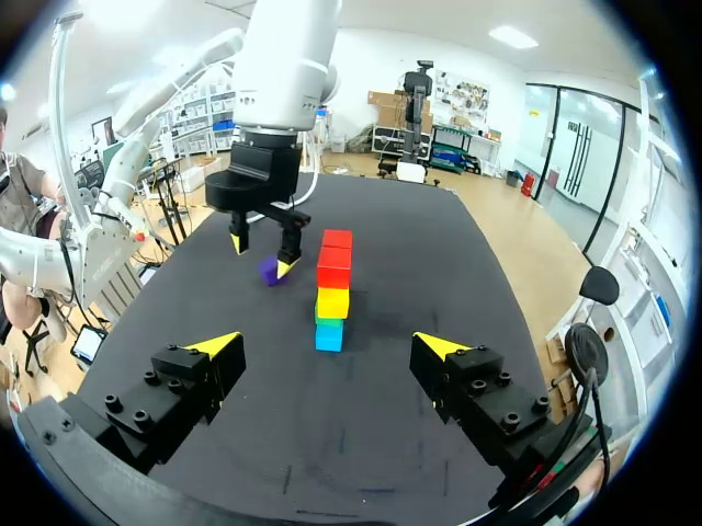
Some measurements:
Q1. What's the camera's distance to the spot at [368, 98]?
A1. Approximately 314.6 cm.

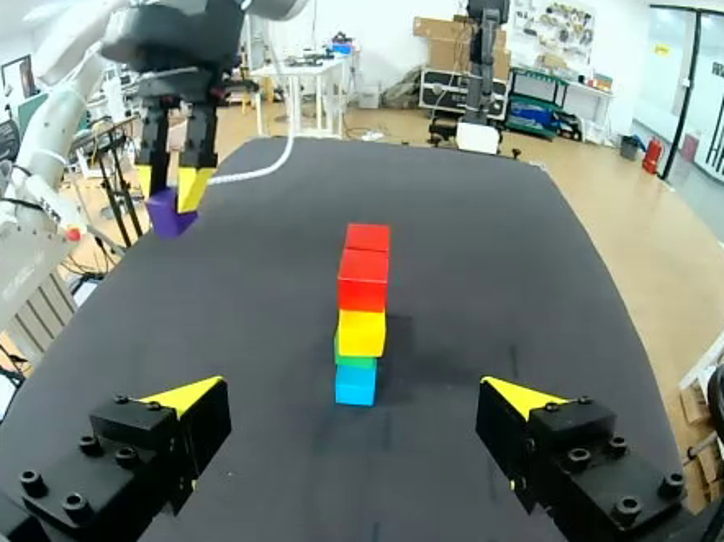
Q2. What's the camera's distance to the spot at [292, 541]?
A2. Approximately 17.9 cm.

